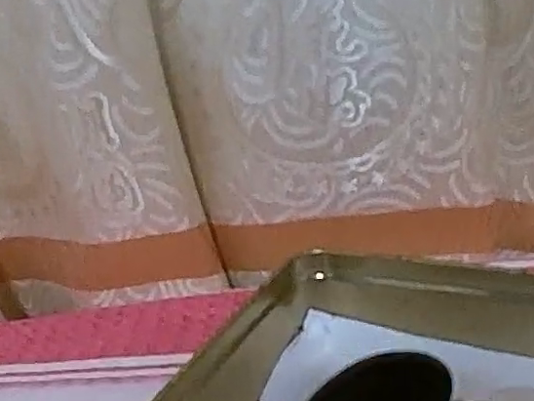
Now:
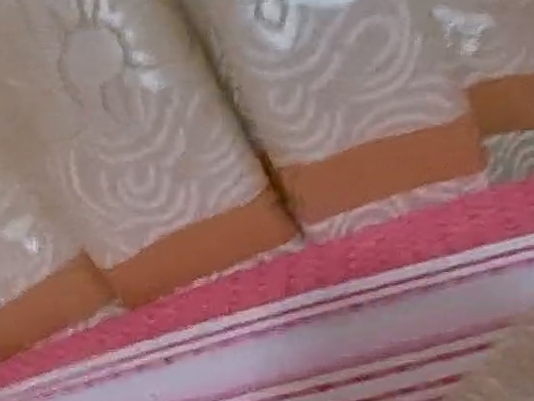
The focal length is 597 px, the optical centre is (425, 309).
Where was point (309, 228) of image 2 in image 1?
out of view
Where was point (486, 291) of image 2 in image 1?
out of view
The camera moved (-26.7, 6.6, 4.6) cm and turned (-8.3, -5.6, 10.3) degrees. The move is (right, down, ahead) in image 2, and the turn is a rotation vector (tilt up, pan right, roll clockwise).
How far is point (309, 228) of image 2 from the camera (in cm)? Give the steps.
Same point in image 1: out of view, so can't triangulate
Estimated depth ≈ 26.9 cm
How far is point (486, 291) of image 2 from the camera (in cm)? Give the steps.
Same point in image 1: out of view, so can't triangulate
Estimated depth ≈ 22.4 cm
